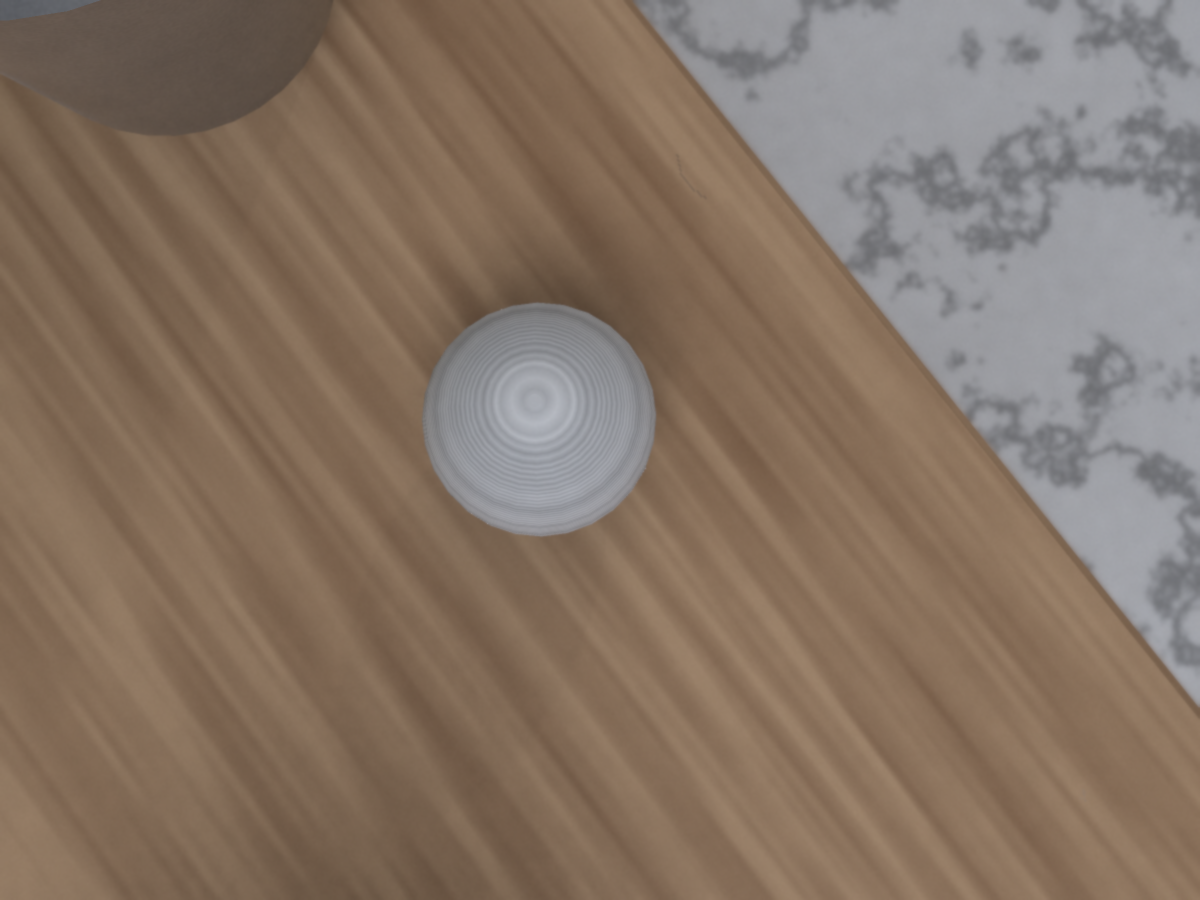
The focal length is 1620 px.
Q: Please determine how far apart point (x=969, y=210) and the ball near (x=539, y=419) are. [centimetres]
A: About 96.4 centimeters
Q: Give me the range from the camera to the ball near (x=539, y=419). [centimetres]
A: About 25.7 centimeters
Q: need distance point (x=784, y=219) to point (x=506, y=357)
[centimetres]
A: About 7.1 centimeters
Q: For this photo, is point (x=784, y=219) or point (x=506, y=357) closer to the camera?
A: Point (x=506, y=357)
